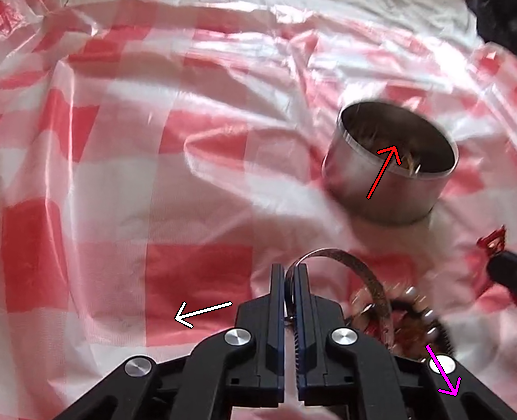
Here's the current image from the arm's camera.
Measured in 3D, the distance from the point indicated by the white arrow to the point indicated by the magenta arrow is 12.3 cm.
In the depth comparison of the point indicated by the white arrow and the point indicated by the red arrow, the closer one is the point indicated by the white arrow.
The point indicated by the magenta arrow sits 5.2 cm from the camera.
